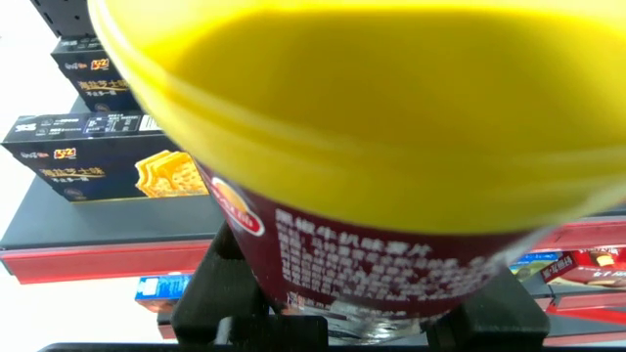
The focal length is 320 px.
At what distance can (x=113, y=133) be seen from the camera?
28.5 cm

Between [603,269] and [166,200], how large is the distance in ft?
2.711

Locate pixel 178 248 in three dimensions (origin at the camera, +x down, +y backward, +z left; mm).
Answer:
(74, -341, 146)

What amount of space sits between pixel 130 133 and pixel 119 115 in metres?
0.028

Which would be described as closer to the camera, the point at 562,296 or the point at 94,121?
the point at 94,121

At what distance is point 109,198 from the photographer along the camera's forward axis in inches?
14.03

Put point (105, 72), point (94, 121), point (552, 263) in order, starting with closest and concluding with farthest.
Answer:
point (94, 121) → point (105, 72) → point (552, 263)

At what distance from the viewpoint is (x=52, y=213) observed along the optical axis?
34.8cm

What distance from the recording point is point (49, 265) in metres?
0.336

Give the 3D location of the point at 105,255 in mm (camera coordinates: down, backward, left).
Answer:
(81, -336, 223)

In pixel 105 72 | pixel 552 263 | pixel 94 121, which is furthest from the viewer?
pixel 552 263

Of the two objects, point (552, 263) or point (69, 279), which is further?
point (552, 263)

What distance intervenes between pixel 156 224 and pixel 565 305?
2.914 ft

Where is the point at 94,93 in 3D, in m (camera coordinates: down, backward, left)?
(-0.111, -0.402, 0.281)

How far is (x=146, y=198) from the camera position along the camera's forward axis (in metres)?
0.365

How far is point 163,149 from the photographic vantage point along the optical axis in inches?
11.87

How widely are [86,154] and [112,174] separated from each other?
34mm

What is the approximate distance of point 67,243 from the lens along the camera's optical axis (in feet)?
1.086

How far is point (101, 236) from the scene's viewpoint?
336mm

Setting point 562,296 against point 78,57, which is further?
point 562,296

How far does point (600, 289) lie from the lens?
2.353 ft

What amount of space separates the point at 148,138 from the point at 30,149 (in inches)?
4.22

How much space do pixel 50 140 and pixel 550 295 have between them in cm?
93.5
